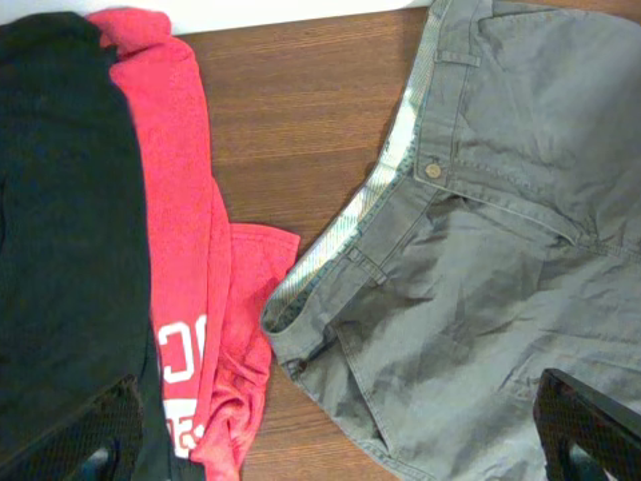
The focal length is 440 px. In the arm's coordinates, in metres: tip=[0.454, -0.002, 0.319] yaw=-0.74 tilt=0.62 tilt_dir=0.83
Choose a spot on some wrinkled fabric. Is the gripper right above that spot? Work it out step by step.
Wrinkled fabric: pixel (558, 206)
Spot straight below the gripper: (340, 331)
Error right in the image: about 0.222 m
Error up in the image: about 0.125 m
Image right, in the arm's axes = (cos(yaw), sin(yaw)) = (cos(-0.74), sin(-0.74)) = (0.738, -0.674)
Image up, in the arm's axes = (-sin(yaw), cos(yaw)) = (0.674, 0.738)
Move = error right * image right + error up * image up = 0.222 * (0.738, -0.674) + 0.125 * (0.674, 0.738) = (0.248, -0.057) m
Goal = tip + move = (0.454, -0.002) + (0.248, -0.057) = (0.702, -0.059) m
Distance to move = sqrt(0.248^2 + (-0.057)^2) = 0.254 m
Lined up (within 0.02 m)? 0.254 >= 0.02, so no
